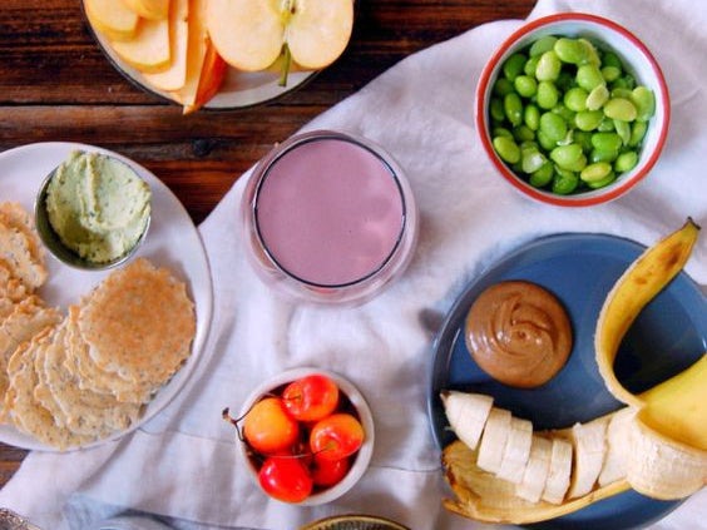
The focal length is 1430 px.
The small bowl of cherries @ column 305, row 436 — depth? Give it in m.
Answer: Approx. 0.715 m.
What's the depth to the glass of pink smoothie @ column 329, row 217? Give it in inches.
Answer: Approx. 27.0 in.
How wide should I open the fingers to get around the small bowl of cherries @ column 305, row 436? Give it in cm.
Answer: Approx. 6.7 cm.
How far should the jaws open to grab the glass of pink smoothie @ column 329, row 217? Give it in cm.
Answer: Approx. 8.3 cm.
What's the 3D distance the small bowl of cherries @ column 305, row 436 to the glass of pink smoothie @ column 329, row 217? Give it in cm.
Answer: Approx. 11.3 cm.
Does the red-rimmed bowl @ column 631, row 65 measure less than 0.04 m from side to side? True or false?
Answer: False.
